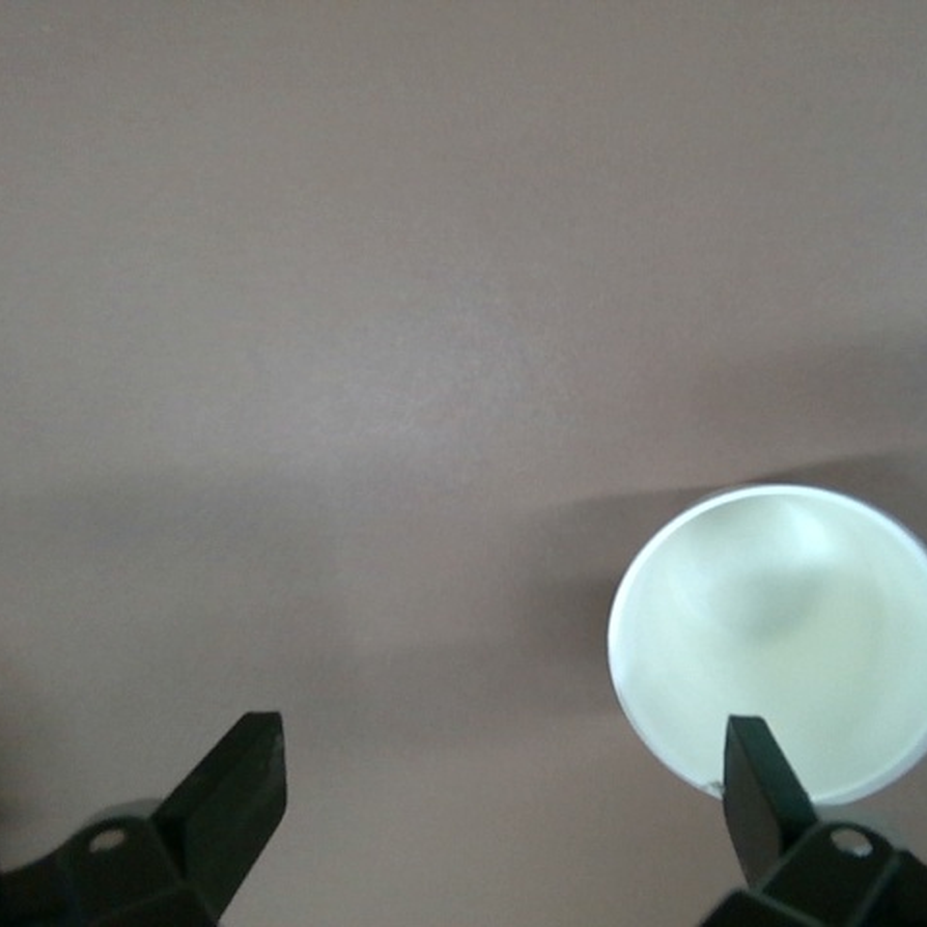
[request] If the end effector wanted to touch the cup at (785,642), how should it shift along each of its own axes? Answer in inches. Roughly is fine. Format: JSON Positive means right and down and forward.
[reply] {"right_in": 3, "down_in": 0, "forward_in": 3}
